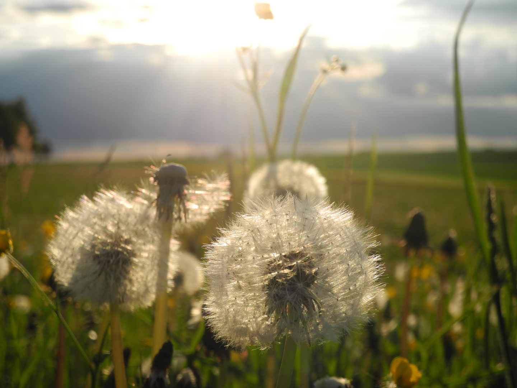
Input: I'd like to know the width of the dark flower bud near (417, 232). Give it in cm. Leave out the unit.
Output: 1.1
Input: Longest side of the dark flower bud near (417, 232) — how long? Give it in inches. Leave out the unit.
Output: 0.8
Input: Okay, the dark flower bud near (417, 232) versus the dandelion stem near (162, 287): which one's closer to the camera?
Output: dandelion stem
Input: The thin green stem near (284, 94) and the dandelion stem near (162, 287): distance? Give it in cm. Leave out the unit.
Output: 11.7
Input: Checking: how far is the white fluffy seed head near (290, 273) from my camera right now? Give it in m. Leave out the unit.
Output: 0.150
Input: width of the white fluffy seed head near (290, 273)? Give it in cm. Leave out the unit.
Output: 4.8
